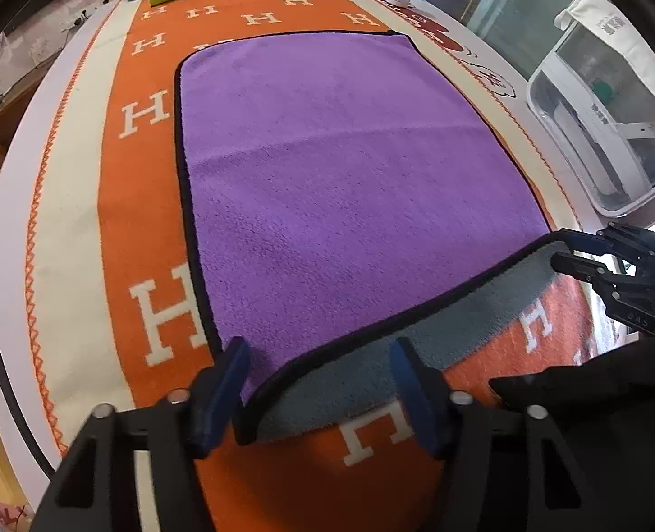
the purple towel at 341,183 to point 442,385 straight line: 5.1 in.
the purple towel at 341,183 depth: 6.6 in.
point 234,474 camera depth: 4.2 in.
